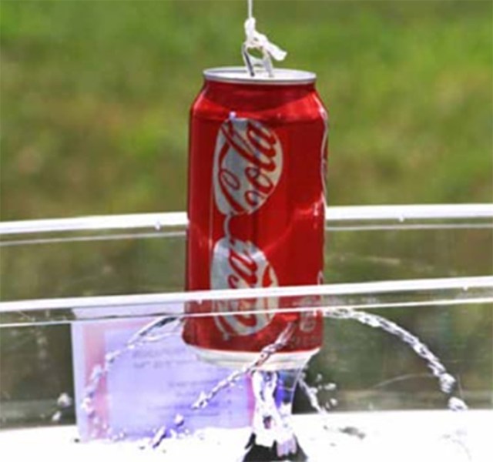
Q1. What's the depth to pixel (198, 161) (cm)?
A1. 77.9 cm

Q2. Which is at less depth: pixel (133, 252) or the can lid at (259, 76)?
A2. the can lid at (259, 76)

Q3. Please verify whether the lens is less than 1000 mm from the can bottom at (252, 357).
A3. yes

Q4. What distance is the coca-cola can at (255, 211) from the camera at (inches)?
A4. 30.1 in

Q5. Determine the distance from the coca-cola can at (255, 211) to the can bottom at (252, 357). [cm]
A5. 6.4 cm

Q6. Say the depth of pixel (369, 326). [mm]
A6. 864 mm

